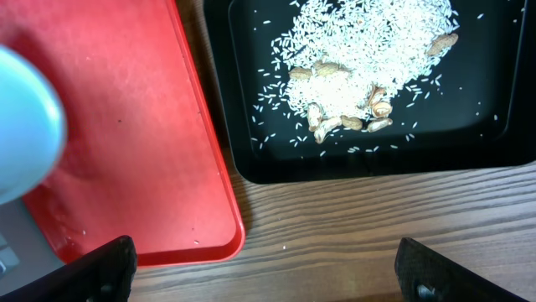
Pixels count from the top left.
> What side-to-side motion aligns the claw with the black tray @ [464, 141]?
a) 192 mm left b) 192 mm right
b
> In gripper-forward terms, how far away is the black tray @ [464, 141] from the tips?
a) 330 mm b) 171 mm
b
